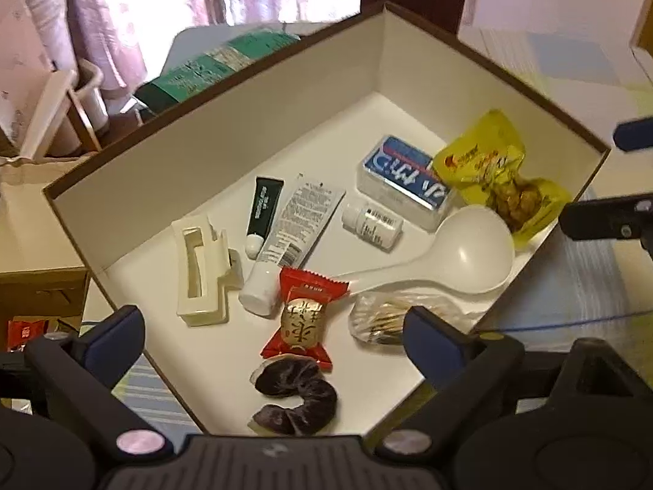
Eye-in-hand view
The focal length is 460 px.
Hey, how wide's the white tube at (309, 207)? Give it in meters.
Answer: 0.033
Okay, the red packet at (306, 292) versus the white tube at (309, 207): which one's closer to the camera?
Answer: red packet
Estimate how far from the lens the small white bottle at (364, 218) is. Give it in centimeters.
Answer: 35.6
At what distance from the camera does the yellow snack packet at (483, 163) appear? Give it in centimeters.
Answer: 33.8
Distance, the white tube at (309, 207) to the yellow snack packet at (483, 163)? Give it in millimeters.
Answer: 149
